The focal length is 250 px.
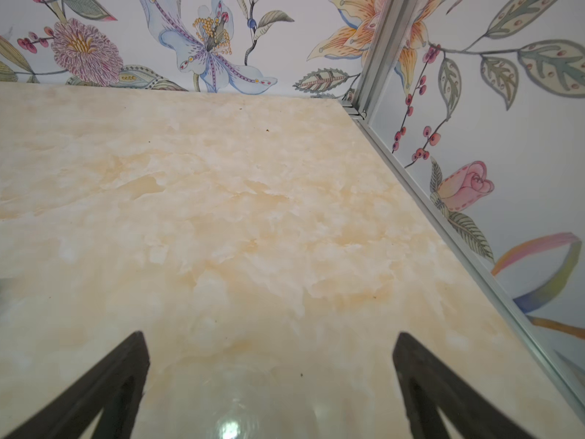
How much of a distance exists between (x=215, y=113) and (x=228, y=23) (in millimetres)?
131

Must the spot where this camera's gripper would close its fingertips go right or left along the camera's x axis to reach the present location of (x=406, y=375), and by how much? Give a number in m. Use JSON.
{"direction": "right", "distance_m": 0.047}

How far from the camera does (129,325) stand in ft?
0.498

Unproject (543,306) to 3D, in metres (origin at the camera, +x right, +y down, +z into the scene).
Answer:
(0.251, 0.081, 0.269)

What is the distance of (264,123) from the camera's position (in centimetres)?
36.1

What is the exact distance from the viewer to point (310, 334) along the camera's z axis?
0.564 ft

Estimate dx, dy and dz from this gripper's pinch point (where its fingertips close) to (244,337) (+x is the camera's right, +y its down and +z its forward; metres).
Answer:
(-0.025, 0.024, 0.065)

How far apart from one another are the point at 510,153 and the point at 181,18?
1.505ft

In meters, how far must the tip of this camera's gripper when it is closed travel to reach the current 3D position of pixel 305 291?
0.098

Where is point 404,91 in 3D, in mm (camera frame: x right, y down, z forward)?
(192, -208, 437)

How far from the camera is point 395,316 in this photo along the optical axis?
0.634ft

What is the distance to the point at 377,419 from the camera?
14.8cm

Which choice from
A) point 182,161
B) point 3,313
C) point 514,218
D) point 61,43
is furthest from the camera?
point 61,43

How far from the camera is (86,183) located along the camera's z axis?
22.2 centimetres

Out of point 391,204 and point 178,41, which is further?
point 178,41

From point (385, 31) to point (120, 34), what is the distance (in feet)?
1.366

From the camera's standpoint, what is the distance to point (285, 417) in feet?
0.456

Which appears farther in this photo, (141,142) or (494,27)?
(494,27)

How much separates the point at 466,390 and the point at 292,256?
14.9cm

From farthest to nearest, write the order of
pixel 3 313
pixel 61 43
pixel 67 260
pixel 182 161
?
1. pixel 61 43
2. pixel 182 161
3. pixel 67 260
4. pixel 3 313

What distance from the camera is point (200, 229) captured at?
0.212 m

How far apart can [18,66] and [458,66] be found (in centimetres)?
63.7

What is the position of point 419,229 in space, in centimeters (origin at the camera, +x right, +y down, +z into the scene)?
(12.9, 1.0, 26.4)

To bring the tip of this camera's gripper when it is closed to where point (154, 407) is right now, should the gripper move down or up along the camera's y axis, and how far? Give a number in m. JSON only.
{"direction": "down", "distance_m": 0.046}

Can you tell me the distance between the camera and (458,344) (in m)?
0.189

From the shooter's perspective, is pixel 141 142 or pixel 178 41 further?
pixel 178 41

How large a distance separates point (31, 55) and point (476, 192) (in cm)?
64.8
